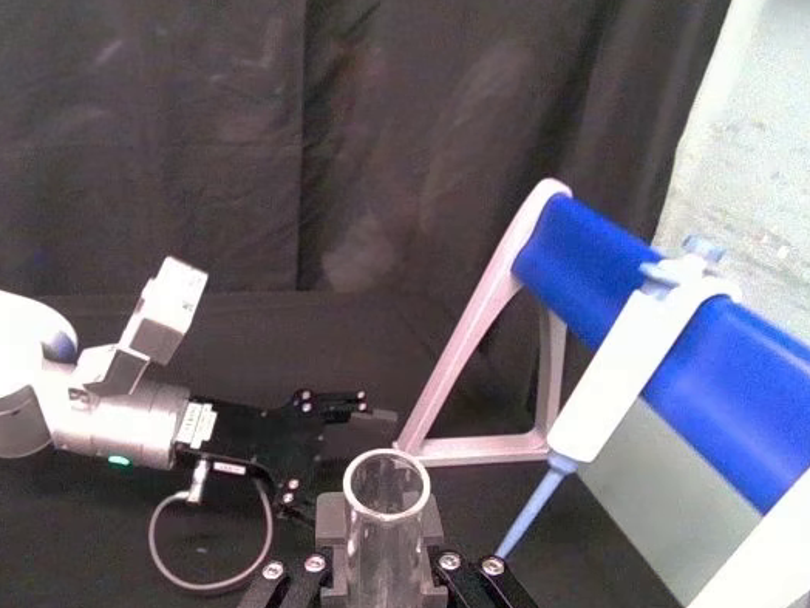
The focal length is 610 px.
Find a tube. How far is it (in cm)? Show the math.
Pixel: (387, 486)
Edges: (347, 542), (422, 542)
Apparent size = 422 - 347 = 75 px
True size: about 1.7 cm
Depth = focal length * true size / apparent size = 610 * 1.7 / 75 = 13.8 cm
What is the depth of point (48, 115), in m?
0.684
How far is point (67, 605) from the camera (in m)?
0.415
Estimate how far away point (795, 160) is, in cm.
66.0
